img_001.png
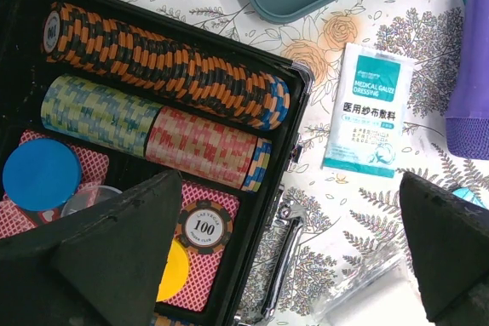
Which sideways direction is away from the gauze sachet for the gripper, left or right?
left
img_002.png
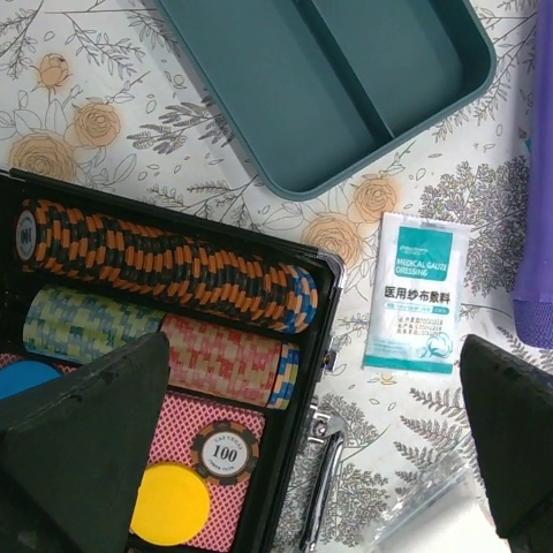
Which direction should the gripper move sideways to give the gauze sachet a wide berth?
left
